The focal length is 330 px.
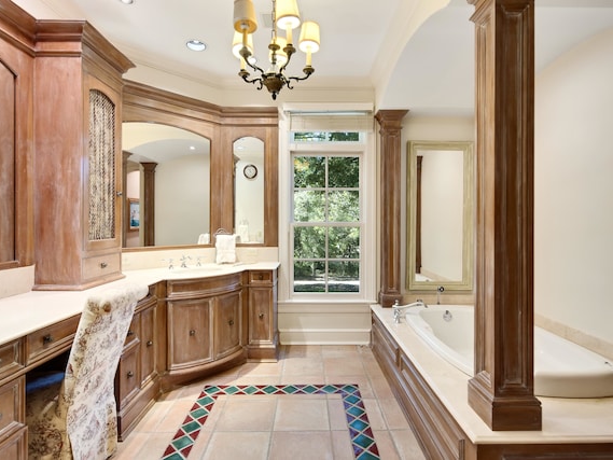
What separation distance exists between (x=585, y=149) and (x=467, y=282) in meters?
1.69

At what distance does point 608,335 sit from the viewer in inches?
80.5

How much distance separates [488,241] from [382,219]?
7.01 ft

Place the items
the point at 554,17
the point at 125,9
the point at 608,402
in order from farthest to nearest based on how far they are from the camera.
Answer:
the point at 125,9 > the point at 554,17 > the point at 608,402

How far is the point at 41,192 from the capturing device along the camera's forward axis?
7.10 feet

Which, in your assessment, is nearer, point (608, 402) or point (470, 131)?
point (608, 402)

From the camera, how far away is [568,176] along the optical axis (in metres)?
2.37

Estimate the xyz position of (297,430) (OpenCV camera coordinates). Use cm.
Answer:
(-5, 129, 216)

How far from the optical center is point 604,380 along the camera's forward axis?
161 cm

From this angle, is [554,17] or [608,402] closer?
[608,402]

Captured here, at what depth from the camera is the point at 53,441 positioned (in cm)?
154

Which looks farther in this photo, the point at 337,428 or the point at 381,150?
the point at 381,150

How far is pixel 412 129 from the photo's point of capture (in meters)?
3.53

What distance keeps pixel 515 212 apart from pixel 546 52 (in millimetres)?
1857

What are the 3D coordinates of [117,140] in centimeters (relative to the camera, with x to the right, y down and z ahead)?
(-147, -70, 268)

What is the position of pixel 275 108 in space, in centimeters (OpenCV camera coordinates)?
(-33, -132, 363)

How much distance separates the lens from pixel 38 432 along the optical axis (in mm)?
1543

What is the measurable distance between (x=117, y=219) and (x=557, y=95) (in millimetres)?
3478

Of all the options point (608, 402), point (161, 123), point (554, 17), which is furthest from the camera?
point (161, 123)

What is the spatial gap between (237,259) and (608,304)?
10.2 ft

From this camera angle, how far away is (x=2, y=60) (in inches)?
77.6

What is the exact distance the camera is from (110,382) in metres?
1.83

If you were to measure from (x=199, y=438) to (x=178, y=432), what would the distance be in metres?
0.17
